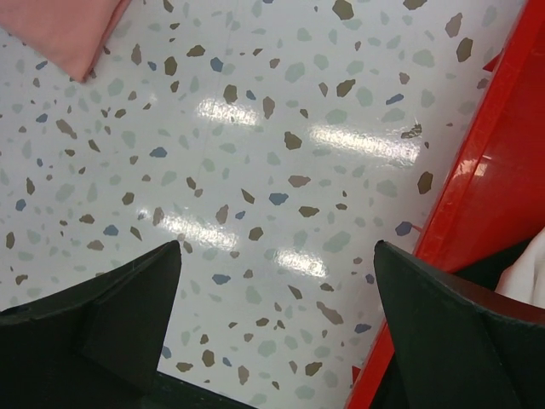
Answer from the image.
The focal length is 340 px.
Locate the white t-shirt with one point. column 532, row 273
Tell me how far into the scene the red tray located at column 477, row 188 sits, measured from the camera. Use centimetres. Roughly 28.9 centimeters
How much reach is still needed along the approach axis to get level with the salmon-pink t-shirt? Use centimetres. Roughly 29.0 centimeters
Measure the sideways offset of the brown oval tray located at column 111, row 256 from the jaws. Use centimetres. There isn't a brown oval tray in this view.
